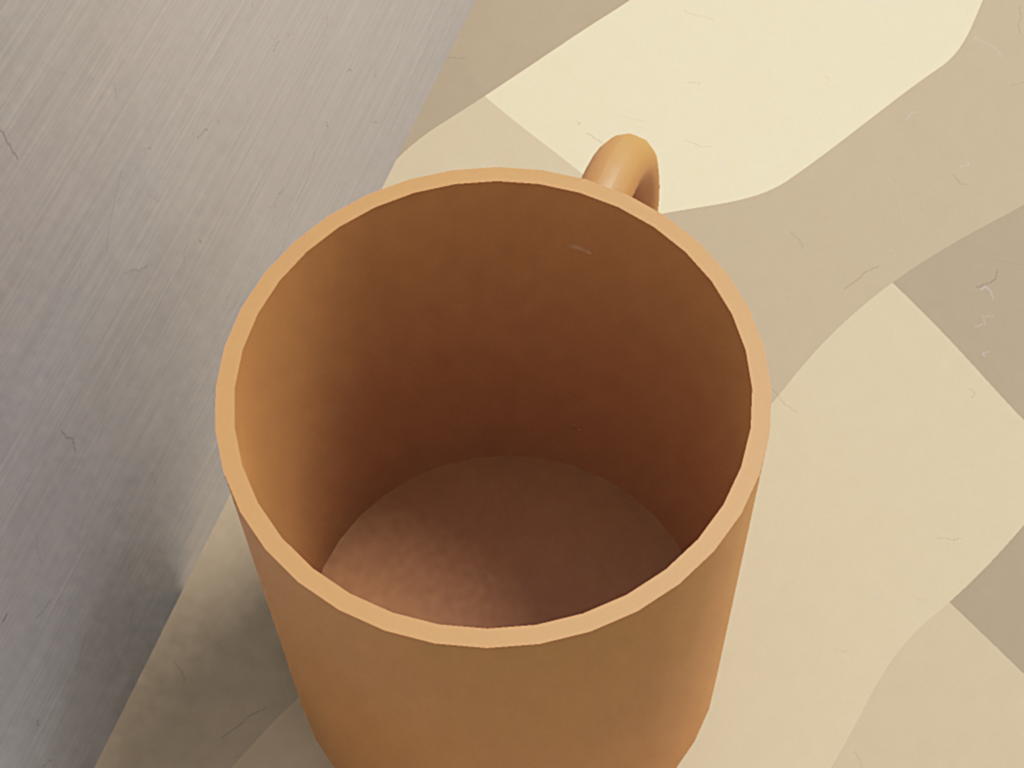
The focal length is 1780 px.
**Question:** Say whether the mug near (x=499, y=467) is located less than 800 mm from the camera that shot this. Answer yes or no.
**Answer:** yes

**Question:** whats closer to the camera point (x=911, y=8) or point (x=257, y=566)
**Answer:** point (x=257, y=566)

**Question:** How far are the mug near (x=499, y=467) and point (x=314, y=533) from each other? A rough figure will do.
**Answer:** 47 mm

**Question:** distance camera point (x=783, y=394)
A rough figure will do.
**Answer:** 400 mm

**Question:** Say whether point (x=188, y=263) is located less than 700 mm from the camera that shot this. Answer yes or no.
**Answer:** yes

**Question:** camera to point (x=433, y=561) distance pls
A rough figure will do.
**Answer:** 376 mm

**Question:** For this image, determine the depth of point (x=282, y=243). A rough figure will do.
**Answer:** 375 mm

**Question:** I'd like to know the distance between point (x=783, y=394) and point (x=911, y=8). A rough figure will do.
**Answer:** 122 mm

